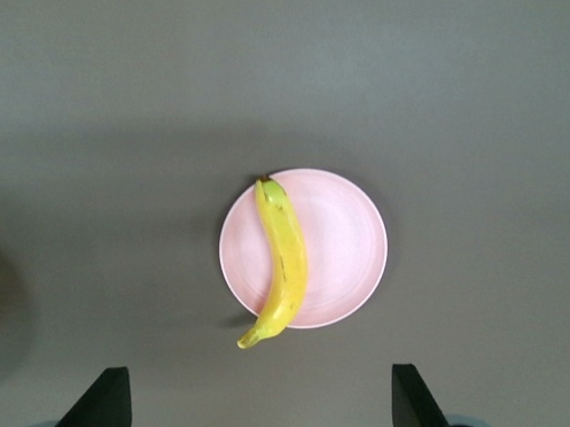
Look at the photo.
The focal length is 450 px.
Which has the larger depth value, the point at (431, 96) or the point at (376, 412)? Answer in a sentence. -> My answer is the point at (376, 412).
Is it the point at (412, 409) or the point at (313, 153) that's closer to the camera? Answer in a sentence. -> The nearer one is the point at (412, 409).
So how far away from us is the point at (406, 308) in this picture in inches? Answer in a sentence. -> It's roughly 22.2 in from the lens.
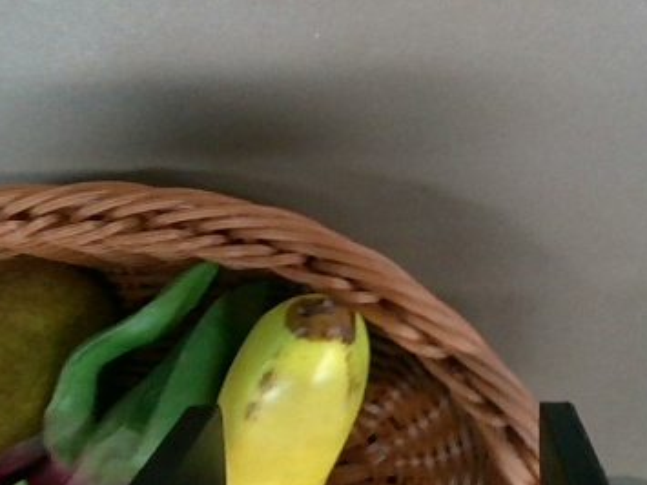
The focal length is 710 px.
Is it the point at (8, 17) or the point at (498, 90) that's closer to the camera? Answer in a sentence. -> The nearer one is the point at (498, 90).
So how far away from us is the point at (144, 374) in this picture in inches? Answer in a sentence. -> It's roughly 10.0 in from the lens.
